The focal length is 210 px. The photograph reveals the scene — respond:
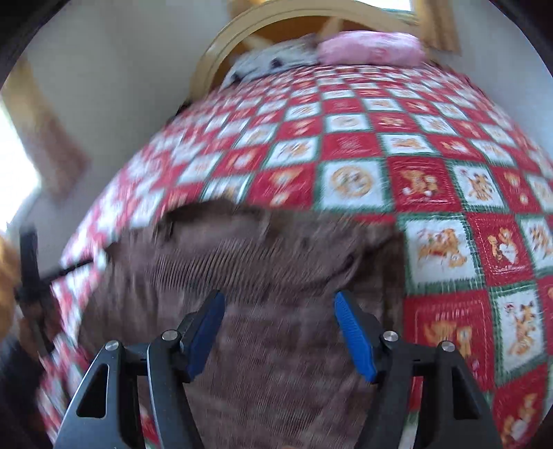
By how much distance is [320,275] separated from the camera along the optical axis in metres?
0.176

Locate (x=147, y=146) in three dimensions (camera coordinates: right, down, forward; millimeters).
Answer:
(-597, -419, 777)

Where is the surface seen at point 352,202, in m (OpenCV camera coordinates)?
(0.084, -0.040, 0.230)

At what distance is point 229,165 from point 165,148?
45.1 centimetres

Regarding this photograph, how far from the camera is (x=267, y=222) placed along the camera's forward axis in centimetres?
23.1

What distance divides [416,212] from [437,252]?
5.4 cm

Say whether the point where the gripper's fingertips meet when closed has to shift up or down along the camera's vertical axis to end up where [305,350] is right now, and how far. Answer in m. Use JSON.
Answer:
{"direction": "down", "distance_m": 0.047}

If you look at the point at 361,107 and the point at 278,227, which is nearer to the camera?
the point at 278,227

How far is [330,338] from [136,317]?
0.223 m

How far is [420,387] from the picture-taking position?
0.100m

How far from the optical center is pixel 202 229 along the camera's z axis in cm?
27.6

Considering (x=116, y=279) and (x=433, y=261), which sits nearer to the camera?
(x=433, y=261)

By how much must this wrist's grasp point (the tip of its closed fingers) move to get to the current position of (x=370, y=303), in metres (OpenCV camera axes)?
(0.069, 0.013, 0.017)

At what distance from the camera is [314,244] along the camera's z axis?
0.198m

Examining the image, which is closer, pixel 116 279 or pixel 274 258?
pixel 274 258

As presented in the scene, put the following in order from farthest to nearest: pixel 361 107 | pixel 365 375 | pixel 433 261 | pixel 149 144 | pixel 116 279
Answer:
pixel 149 144 > pixel 361 107 > pixel 116 279 > pixel 433 261 > pixel 365 375

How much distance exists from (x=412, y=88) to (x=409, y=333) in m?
0.662

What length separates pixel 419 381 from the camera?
104mm

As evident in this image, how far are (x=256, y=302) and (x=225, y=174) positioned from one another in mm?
243

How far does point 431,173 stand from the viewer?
0.730 feet

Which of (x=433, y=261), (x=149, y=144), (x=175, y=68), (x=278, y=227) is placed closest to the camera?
(x=433, y=261)

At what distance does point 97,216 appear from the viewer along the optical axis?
50.2 centimetres

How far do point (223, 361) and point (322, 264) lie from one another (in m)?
0.120

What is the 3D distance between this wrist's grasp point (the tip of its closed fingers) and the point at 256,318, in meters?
0.056

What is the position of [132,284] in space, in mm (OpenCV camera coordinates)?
(-205, 65, 246)

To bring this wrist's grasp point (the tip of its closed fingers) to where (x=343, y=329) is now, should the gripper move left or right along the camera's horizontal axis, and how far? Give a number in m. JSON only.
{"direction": "right", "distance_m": 0.031}

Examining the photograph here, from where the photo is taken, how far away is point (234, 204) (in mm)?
256
